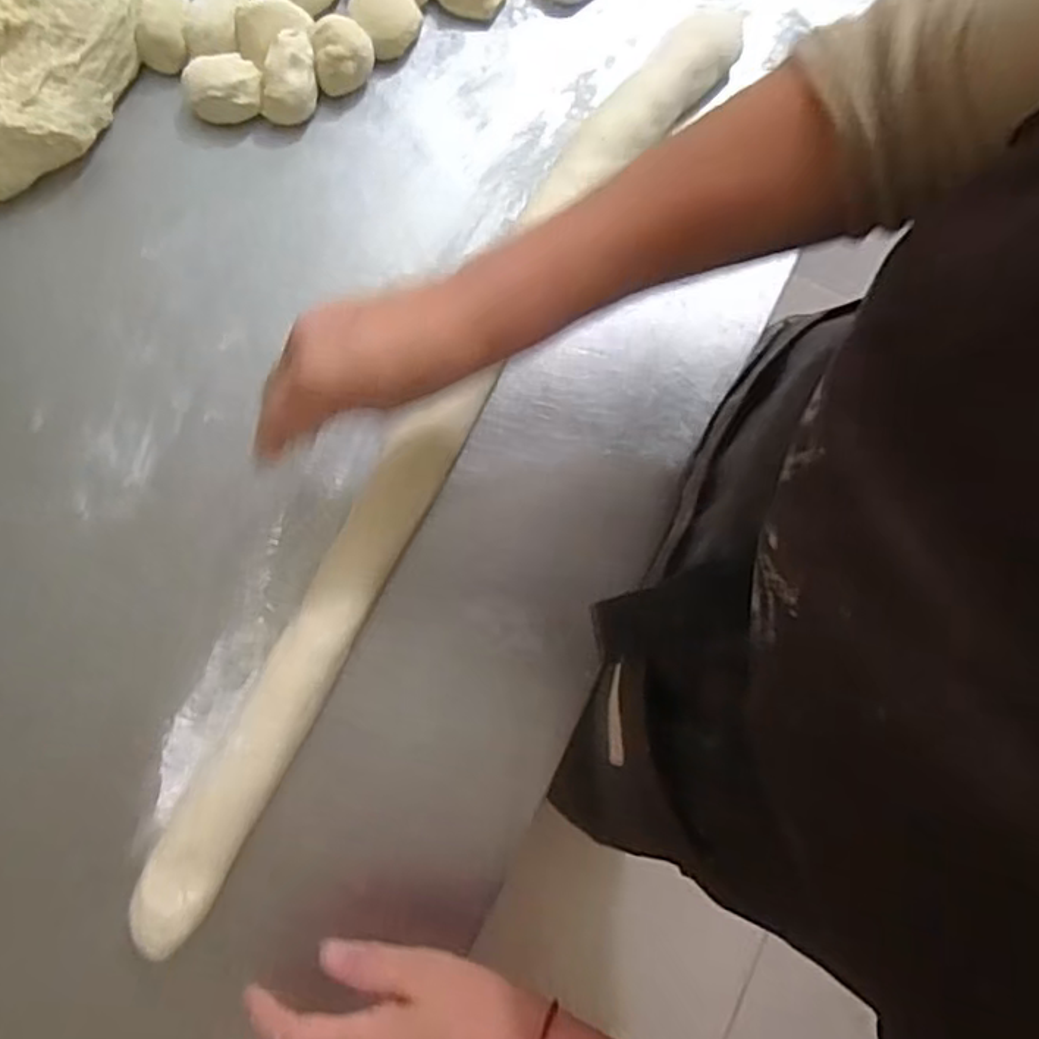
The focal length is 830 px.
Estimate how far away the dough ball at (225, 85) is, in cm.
55.1
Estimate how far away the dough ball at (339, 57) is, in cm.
55.8
